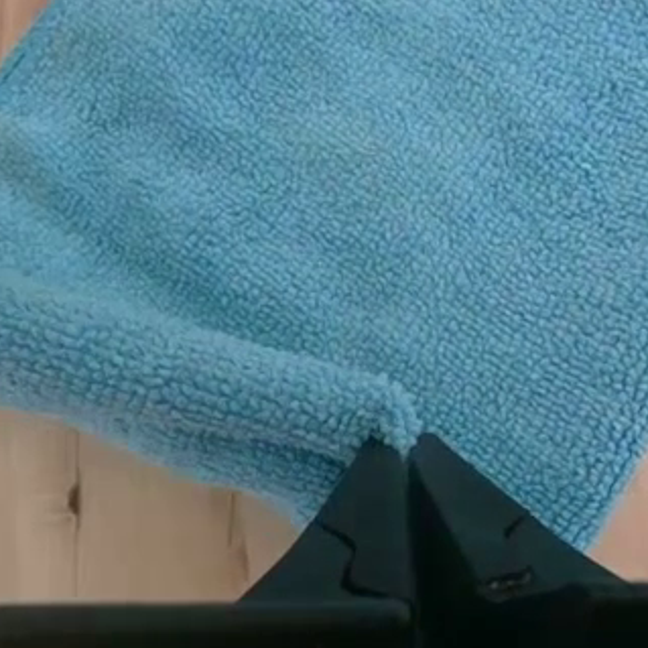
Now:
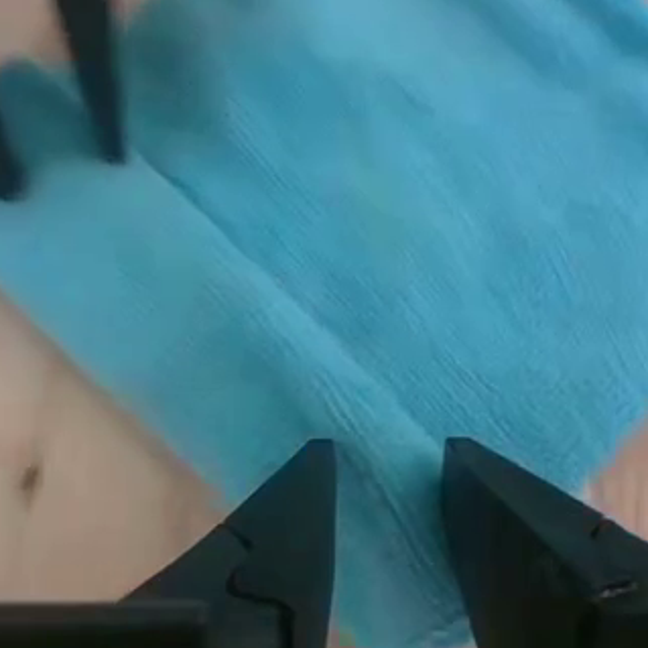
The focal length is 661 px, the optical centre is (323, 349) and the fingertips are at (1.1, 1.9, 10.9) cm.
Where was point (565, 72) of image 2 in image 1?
out of view
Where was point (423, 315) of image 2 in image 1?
[442, 260]
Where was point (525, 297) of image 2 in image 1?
[555, 209]
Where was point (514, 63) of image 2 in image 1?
out of view
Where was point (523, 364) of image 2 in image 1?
[569, 289]
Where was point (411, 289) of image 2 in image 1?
[425, 227]
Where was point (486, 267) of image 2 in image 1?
[502, 185]
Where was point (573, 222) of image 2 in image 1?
[592, 106]
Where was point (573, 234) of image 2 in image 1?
[595, 121]
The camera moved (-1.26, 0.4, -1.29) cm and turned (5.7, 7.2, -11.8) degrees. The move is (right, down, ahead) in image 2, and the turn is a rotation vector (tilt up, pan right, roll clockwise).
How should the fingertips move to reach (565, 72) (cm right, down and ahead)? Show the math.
In image 1: out of view, so can't triangulate
Estimated depth: about 16.6 cm
Right of the camera = (x - centre x) * depth / focal length = (565 - 323) * 16.6 / 661 = 6.1 cm
Down from the camera = (y - centre y) * depth / focal length = (72 - 349) * 16.6 / 661 = -7.0 cm
From the fingertips = (right, down, depth) - fingertips = (6.1, -7.0, 16.6) - (1.1, 1.9, 10.9) = (5.0, -8.9, 5.7) cm
Between the fingers? no
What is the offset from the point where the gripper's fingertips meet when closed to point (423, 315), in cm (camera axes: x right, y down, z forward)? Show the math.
In image 1: (442, 260)
Lens distortion: small
Corrected for the turn = (442, 260) rotated by (-5.7, -7.2, 11.8) degrees = (366, 344)
Shift in x = 366 - 423 = -57 px
Pixels from centre = 366 - 323 = 43 px
Depth = (focal length * move right - pixels from centre * move ahead) / shift = (661 * (-1.26) - 43 * (-1.29)) / (-57) = (-832.86 - (-55.47)) / (-57) = -777.39 / (-57) = 13.6 cm
Right of the camera = (x - centre x) * depth / focal length = (423 - 323) * 13.6 / 661 = 2.1 cm
Down from the camera = (y - centre y) * depth / focal length = (315 - 349) * 13.6 / 661 = -0.7 cm
From the fingertips = (right, down, depth) - fingertips = (2.1, -0.7, 13.6) - (1.1, 1.9, 10.9) = (1.0, -2.6, 2.7) cm
Between the fingers? no
